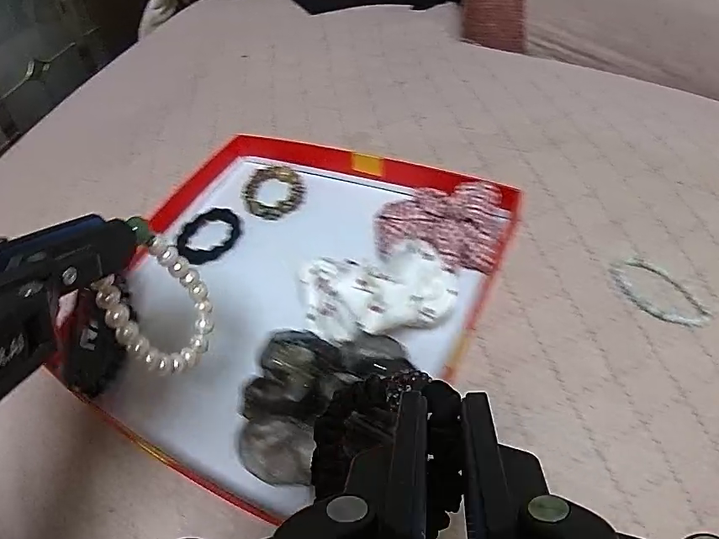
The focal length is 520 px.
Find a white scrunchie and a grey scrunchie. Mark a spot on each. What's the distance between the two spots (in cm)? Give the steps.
White scrunchie: at (378, 298), depth: about 25.6 cm
Grey scrunchie: at (284, 398), depth: about 24.5 cm
Gap in the image plane: about 6.8 cm
Depth gap = 25.6 - 24.5 = 1.1 cm
Distance = sqrt(gap in the image plane^2 + depth gap^2) = sqrt(6.8^2 + 1.1^2) = 6.9 cm
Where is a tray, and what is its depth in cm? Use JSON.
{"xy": [444, 180], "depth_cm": 37.7}
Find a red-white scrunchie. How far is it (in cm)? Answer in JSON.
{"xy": [435, 221], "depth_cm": 33.8}
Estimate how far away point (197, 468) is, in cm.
25.5
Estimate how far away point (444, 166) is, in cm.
42.6
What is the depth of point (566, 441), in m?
0.268
